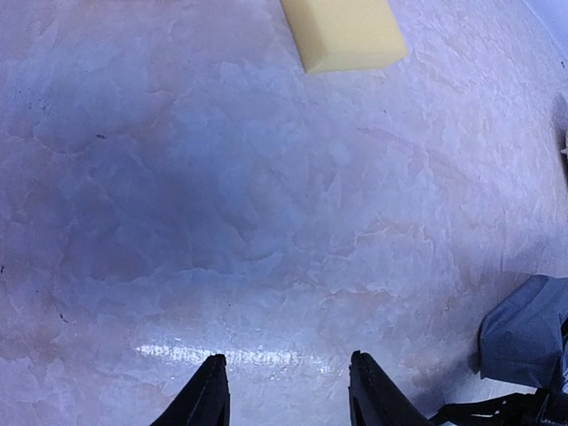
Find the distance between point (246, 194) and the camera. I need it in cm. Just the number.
17.2
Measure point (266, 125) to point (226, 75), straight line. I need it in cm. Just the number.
3.8
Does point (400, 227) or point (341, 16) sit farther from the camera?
point (400, 227)
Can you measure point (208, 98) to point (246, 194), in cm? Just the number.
5.9
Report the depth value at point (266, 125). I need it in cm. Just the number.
17.7
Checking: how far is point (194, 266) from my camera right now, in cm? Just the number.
16.1
